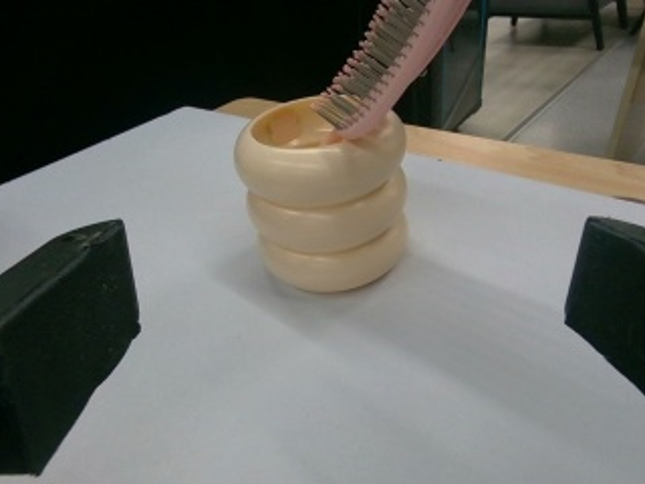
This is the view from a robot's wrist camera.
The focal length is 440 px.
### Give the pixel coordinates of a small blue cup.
not in frame

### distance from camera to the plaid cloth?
not in view

### Point [95, 261] and point [625, 65]: which is further from the camera?
point [625, 65]

### hey which is further back, point [452, 218] or point [490, 25]
point [490, 25]

### Let me know the depth of the pink hairbrush.
approximately 19.1cm

### Check whether the camera can see a cream ribbed cup. Write 1 for yes and 0 for no.
1

